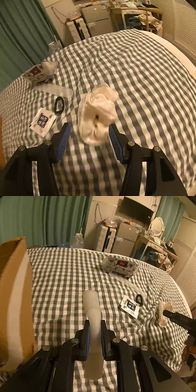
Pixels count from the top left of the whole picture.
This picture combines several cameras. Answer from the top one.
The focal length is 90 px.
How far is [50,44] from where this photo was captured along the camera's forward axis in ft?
3.65

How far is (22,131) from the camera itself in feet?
0.60

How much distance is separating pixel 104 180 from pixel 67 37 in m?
1.99

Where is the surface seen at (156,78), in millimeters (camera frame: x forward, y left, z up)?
(178, -133, 44)

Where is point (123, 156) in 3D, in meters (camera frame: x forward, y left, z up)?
(0.062, -0.022, -0.046)

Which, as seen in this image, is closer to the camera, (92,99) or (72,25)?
(92,99)

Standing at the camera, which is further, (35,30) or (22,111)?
(35,30)

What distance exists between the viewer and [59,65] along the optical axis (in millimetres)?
263

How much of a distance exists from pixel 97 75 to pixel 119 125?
126 millimetres

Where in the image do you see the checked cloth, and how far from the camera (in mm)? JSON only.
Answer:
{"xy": [150, 75], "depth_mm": 186}

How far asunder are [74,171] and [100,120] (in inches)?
4.12

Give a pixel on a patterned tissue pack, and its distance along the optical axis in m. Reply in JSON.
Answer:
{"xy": [37, 74], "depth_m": 0.233}

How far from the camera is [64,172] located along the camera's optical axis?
0.12 metres

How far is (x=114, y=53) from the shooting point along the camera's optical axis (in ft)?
0.82

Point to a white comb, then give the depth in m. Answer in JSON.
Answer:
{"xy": [55, 89], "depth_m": 0.231}

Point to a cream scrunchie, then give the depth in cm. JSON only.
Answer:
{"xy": [99, 113], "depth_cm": 13.2}

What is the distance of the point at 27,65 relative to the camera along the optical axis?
1490mm

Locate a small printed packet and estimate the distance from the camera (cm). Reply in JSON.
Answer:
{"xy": [43, 120], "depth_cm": 18.6}

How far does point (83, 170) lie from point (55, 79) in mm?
241

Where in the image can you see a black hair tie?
(59, 105)

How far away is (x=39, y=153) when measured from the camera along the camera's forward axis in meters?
0.05

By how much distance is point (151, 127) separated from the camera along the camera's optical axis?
0.430ft

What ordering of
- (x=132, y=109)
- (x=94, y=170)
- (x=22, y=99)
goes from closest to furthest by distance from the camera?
(x=94, y=170) < (x=132, y=109) < (x=22, y=99)
